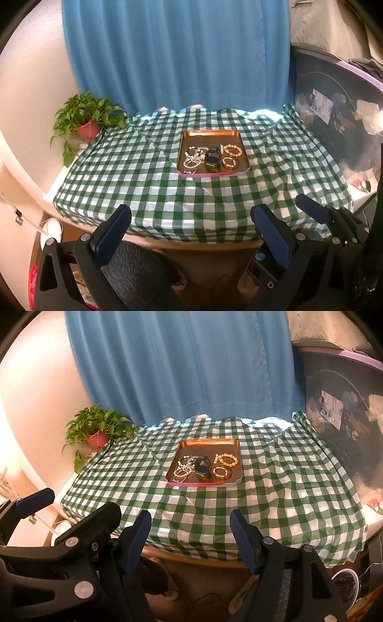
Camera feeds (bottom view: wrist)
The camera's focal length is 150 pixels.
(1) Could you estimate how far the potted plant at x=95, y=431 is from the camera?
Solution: Maybe 71.1 cm.
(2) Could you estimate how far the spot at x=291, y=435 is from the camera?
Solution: Maybe 55.4 cm.
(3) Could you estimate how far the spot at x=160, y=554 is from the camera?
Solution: Maybe 69.6 cm.
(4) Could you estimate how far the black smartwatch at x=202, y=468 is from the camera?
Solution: Maybe 48.5 cm.
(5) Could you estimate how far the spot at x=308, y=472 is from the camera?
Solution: Maybe 37.9 cm.
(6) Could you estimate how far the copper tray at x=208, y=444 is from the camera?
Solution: Maybe 61.3 cm.
